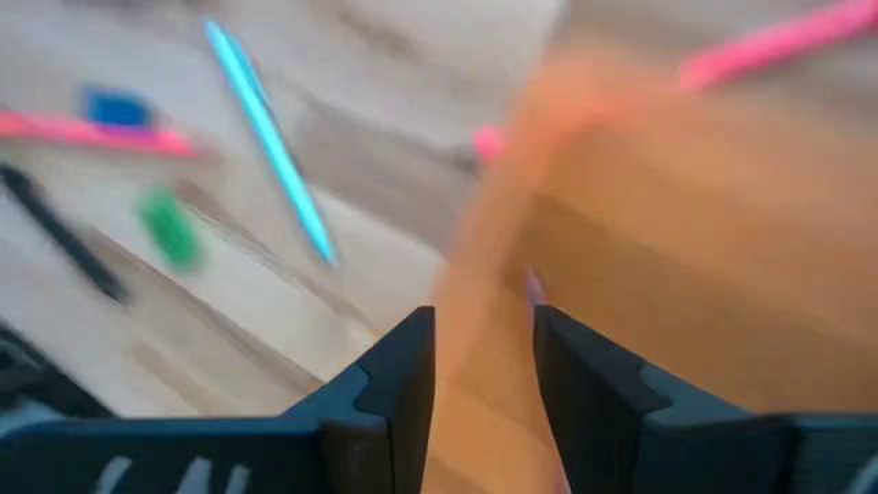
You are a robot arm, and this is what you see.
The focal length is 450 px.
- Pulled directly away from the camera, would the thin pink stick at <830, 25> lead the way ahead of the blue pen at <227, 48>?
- No.
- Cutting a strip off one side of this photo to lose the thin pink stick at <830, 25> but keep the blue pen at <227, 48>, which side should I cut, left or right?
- Right.
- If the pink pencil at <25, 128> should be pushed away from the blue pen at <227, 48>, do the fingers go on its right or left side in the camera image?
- Right.
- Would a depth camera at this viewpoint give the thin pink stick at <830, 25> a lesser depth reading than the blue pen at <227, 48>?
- Yes.
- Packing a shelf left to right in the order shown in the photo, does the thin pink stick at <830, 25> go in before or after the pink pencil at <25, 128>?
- After.
